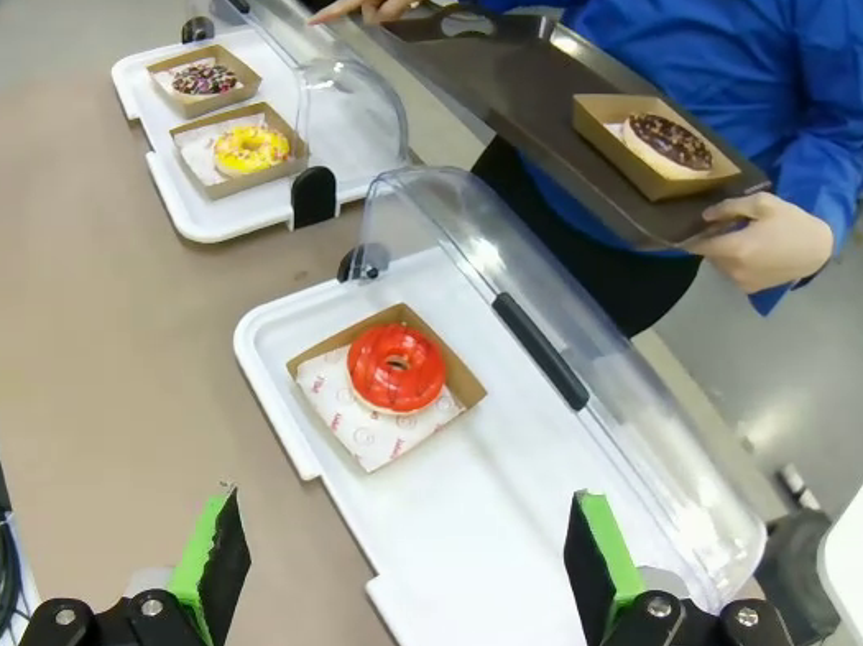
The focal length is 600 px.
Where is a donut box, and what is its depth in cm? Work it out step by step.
Pixel: (377, 438)
Edge pixels: (324, 423), (444, 343)
Size in pixels = sqrt((444 - 324)^2 + (423 - 343)^2) = 144 px
Real size ≈ 13.6 cm
Depth = focal length * real size / size in pixels = 600 * 13.6 / 144 = 56.7 cm
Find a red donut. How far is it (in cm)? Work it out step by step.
Pixel: (395, 364)
Edge pixels: (349, 369), (444, 369)
Size in pixels = 444 - 349 = 95 px
Real size ≈ 8.8 cm
Depth = focal length * real size / size in pixels = 600 * 8.8 / 95 = 55.6 cm
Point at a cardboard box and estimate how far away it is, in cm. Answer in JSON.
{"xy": [595, 112], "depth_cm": 50.3}
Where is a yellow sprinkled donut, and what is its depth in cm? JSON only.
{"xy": [252, 148], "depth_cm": 70.1}
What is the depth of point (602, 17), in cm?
62.0
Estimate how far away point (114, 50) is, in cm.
237.8
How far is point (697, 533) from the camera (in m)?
0.331
